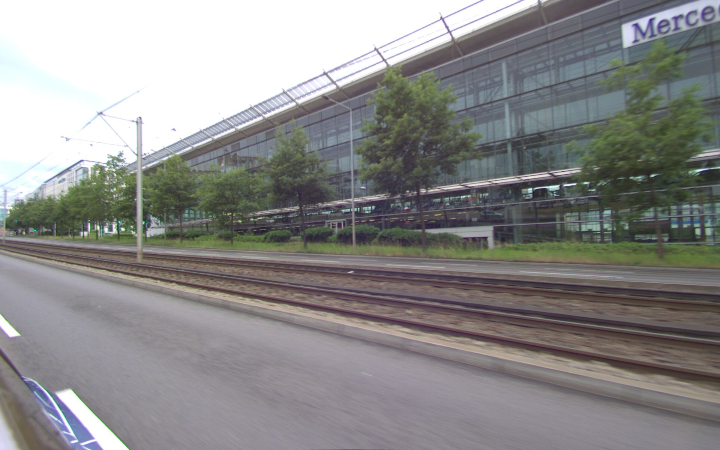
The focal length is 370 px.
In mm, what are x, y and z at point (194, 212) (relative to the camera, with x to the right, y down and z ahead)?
(-21728, -1539, 50681)

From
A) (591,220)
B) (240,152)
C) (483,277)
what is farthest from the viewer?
(240,152)

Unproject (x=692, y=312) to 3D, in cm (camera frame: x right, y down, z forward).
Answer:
(557, 143, 618)

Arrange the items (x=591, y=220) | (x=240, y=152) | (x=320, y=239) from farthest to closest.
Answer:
(x=240, y=152)
(x=320, y=239)
(x=591, y=220)

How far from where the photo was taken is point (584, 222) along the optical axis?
30131mm

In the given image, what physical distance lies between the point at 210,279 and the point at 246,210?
27936mm

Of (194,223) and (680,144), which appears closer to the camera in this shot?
(680,144)

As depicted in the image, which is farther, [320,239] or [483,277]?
[320,239]

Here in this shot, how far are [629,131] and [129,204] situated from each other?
193 feet

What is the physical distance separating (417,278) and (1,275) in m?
15.3

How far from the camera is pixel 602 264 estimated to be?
57.1 feet

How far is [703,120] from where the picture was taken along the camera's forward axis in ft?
45.3

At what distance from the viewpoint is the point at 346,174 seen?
47620 millimetres

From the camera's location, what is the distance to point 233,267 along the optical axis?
15.4m

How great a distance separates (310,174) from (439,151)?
12.5 m

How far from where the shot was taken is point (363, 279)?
35.9ft

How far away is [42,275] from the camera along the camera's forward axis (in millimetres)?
13778

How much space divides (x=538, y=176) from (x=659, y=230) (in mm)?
14874

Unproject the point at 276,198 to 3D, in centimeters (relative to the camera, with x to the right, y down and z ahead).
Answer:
(-703, -218, 3388)

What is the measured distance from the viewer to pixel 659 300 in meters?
6.59

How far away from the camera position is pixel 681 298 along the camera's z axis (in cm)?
745

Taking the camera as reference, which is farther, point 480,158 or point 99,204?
point 99,204

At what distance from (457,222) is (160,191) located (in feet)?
116
